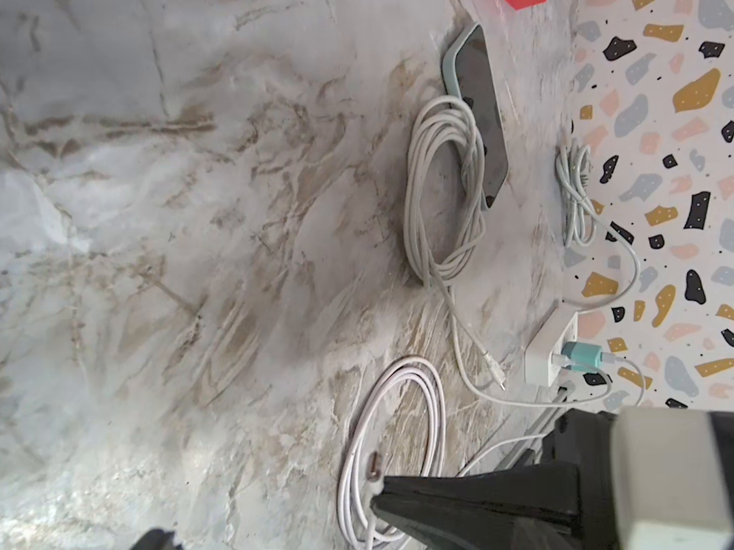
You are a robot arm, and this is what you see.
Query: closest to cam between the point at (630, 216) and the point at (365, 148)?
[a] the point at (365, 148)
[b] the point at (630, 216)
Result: a
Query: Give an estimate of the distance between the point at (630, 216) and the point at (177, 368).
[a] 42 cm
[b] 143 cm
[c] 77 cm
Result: c
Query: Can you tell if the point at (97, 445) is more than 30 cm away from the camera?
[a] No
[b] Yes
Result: a
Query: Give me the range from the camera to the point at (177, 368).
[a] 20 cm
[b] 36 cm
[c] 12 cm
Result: a
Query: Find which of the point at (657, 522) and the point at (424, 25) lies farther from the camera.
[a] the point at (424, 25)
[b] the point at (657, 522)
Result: a
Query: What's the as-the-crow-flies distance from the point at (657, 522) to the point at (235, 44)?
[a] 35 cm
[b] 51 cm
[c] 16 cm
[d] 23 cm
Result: d
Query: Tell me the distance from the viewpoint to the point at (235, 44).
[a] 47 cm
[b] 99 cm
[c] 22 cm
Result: c
